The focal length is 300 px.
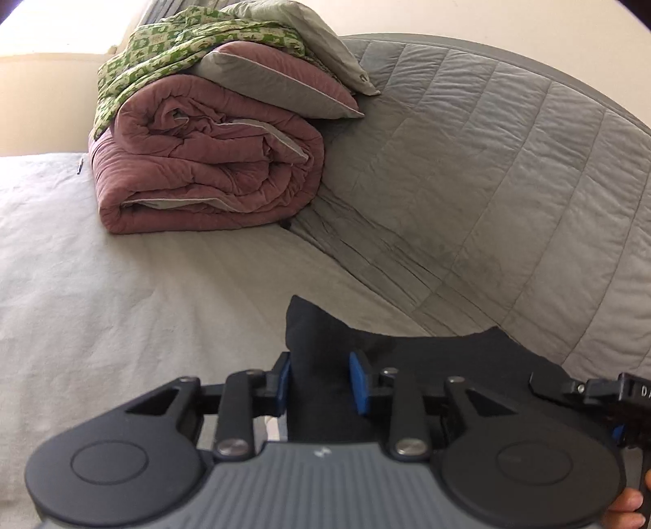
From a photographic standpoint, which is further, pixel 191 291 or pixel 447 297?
pixel 447 297

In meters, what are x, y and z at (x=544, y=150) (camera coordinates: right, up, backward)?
(0.441, 0.269, -0.435)

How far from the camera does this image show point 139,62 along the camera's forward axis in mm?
486

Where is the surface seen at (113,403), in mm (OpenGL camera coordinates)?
(-192, -108, -217)

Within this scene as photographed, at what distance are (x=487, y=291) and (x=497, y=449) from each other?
511 millimetres

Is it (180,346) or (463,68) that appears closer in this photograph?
(180,346)

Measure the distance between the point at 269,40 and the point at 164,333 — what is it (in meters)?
0.569

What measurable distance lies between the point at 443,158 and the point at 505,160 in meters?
0.136

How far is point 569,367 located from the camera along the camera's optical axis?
15.01 inches

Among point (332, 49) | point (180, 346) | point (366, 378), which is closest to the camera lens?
point (366, 378)

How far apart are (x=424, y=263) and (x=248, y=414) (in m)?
0.551

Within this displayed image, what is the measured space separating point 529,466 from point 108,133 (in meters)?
0.867

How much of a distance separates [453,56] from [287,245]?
653 millimetres

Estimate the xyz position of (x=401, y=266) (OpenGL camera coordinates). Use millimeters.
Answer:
(160, 39, -594)

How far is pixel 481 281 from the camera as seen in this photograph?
1.628 feet

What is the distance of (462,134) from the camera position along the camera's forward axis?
1.786ft

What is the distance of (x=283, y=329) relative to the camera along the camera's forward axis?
40.6 cm

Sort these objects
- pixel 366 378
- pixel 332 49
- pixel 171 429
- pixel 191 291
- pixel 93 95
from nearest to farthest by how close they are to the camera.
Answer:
pixel 171 429
pixel 366 378
pixel 191 291
pixel 332 49
pixel 93 95

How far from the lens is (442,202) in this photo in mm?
553

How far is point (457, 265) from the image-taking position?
52.9 cm

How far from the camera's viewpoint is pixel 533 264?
0.438 metres

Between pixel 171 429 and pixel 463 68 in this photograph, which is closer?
pixel 171 429

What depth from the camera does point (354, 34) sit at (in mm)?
770
